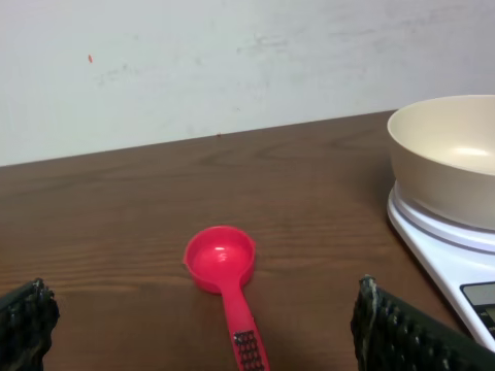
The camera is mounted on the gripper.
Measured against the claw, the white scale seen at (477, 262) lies right.
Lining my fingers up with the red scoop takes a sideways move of 12 mm right.
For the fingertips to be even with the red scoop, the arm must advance 192 mm.
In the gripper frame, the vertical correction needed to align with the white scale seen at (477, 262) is 97 mm down.
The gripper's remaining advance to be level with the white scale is 138 mm.
